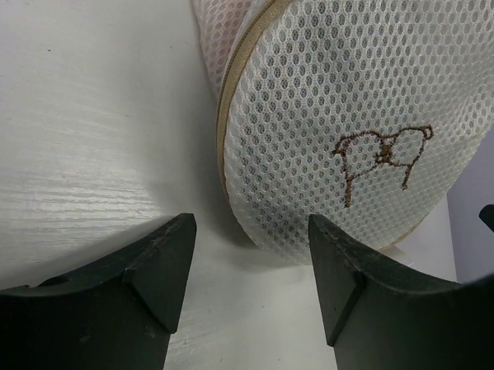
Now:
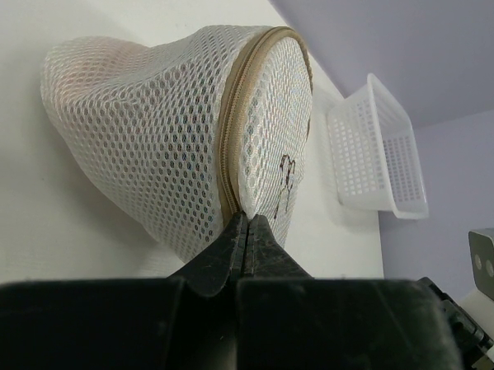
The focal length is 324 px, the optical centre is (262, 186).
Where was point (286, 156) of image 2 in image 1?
moved
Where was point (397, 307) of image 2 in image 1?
on the gripper
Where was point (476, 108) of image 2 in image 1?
out of view
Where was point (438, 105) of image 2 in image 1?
out of view
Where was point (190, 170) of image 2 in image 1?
moved
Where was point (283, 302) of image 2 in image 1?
on the gripper
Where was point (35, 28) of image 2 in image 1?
out of view
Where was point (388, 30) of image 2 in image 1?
out of view
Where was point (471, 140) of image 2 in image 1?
out of view
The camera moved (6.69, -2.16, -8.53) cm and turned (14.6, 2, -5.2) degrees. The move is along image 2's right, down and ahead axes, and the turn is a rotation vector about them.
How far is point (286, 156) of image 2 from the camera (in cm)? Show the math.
Same point in image 1: it moved, so can't triangulate
Depth ≈ 16.7 cm
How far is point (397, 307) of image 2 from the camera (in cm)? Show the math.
Same point in image 1: it moves with the camera, so can't triangulate
Depth ≈ 3.2 cm
